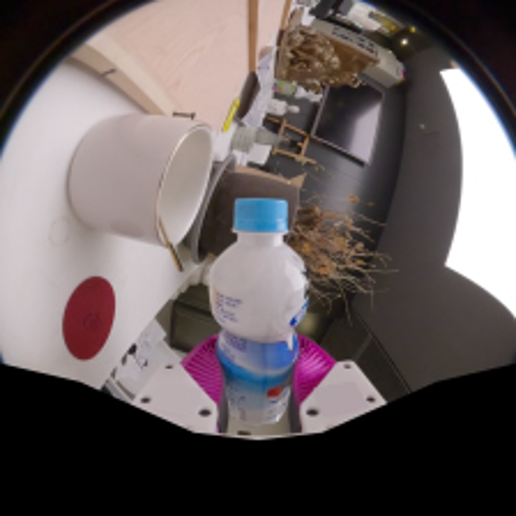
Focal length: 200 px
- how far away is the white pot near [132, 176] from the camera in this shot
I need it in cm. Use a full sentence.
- In camera coordinates, the white pot near [132, 176] has a depth of 7.7 centimeters.
